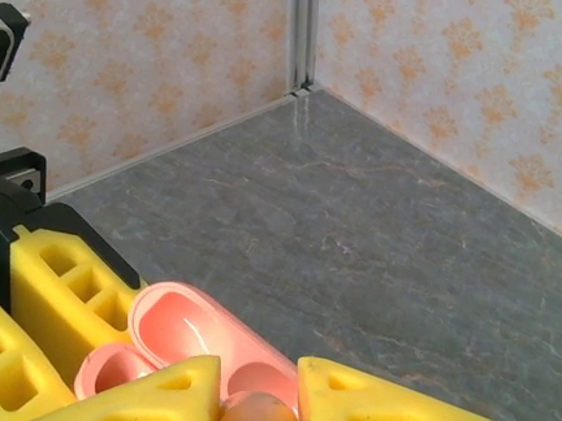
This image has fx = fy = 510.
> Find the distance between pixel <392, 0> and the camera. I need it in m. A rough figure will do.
I'd estimate 0.70 metres.
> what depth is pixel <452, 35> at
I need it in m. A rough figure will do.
The camera is 0.65 metres from pixel <452, 35>.
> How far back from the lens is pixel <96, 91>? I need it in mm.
Maybe 704 millimetres.
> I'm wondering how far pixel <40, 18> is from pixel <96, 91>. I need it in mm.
About 127 millimetres apart.
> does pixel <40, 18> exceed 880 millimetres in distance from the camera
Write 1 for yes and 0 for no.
0
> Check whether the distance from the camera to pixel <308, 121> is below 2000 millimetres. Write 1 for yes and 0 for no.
1
